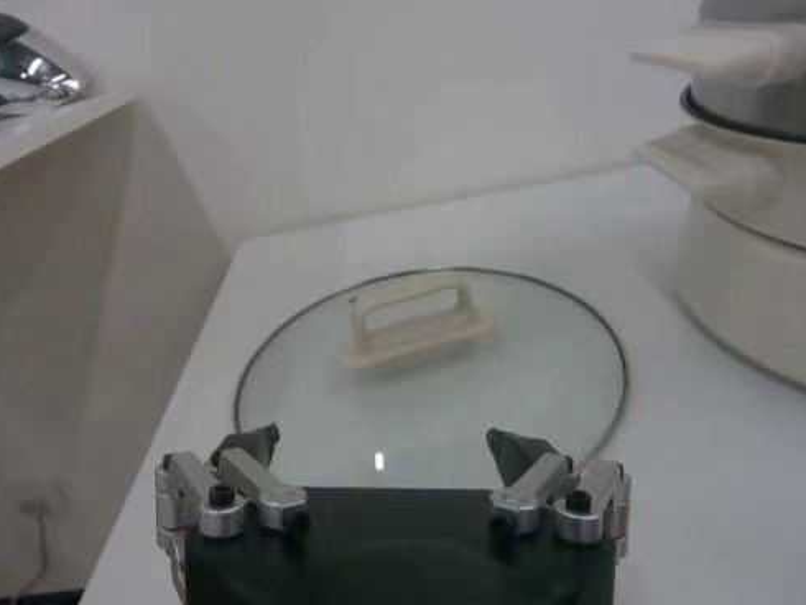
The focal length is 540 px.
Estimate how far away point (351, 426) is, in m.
0.368
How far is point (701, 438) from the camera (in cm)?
30.6
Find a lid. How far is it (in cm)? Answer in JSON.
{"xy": [433, 355], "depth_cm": 41.3}
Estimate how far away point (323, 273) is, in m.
0.565
